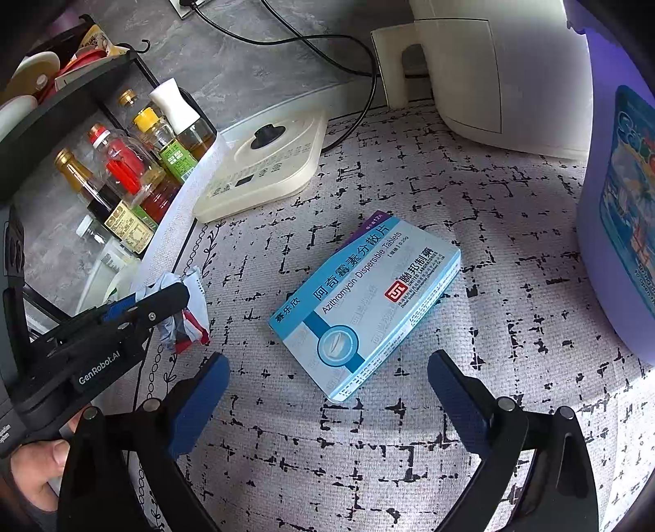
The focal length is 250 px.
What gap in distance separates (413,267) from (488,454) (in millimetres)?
98

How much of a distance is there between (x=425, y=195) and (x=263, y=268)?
147 mm

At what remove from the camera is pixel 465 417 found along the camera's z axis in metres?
0.068

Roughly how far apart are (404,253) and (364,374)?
0.069 metres

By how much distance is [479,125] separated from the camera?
16.6 cm

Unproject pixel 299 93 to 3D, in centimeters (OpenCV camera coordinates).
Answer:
(-4.6, -31.0, 33.0)

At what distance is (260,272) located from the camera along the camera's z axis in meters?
0.209

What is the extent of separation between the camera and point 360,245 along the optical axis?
15.1 centimetres

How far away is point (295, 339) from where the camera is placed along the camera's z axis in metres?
0.135

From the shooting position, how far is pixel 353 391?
0.412 ft

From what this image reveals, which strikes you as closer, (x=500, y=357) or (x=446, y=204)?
(x=500, y=357)

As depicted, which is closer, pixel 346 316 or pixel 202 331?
pixel 346 316

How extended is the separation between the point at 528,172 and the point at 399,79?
0.177 meters

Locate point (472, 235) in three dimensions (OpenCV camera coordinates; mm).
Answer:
(99, -31, 149)

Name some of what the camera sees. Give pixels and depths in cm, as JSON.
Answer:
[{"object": "medicine box", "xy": [364, 307], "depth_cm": 12.8}]

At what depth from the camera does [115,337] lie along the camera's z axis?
0.080 m

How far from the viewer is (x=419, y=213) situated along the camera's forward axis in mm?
177

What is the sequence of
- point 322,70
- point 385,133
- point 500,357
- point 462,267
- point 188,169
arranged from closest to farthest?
point 500,357 < point 462,267 < point 385,133 < point 322,70 < point 188,169
